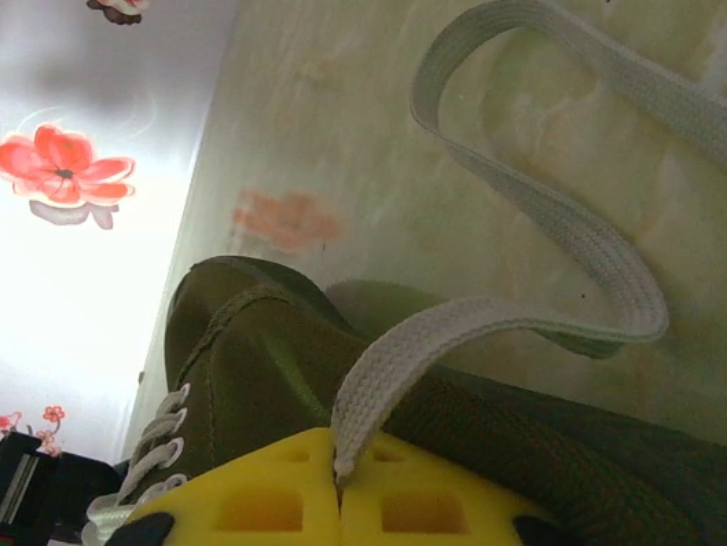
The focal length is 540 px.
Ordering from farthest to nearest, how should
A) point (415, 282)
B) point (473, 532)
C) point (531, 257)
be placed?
point (415, 282)
point (531, 257)
point (473, 532)

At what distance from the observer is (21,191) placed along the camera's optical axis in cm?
46.1

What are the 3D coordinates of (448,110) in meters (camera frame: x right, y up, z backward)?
(0.025, 0.049, -0.161)

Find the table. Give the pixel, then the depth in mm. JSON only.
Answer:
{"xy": [351, 106], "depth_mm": 222}

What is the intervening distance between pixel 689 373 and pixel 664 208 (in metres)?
0.029

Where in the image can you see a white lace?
(392, 359)

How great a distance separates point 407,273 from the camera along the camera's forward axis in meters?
0.166

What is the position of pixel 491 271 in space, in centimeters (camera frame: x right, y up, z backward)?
(3.1, 0.0, -13.5)

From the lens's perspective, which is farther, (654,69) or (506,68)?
(506,68)

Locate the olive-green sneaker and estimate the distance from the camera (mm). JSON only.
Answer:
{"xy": [256, 366], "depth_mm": 129}

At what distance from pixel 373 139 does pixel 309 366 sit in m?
0.111

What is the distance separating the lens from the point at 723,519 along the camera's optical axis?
6.6cm

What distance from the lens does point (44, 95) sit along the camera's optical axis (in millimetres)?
438

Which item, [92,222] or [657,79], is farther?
[92,222]

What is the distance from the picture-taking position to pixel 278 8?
347 millimetres

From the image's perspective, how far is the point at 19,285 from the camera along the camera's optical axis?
0.492m

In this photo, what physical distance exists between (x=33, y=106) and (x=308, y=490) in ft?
1.605

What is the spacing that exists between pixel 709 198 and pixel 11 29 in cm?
50.2

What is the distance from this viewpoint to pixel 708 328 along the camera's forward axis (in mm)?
89

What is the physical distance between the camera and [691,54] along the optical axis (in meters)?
0.098
